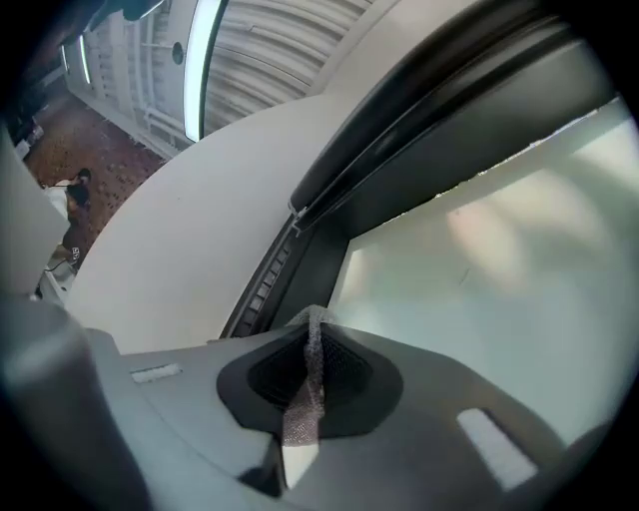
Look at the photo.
Work out how far point (324, 341) is from the camera's viewpoint. A rough figure will do.
9 cm
From the camera, how far is point (443, 212)? A rough figure will do.
11 cm
Distance from point (421, 233) to point (212, 316)? A rough figure will do.
29 cm
Which is further off, point (330, 154) or point (212, 316)?
Point (212, 316)
Please tell me whether point (253, 153) or point (381, 295) is farther from the camera.
Point (253, 153)
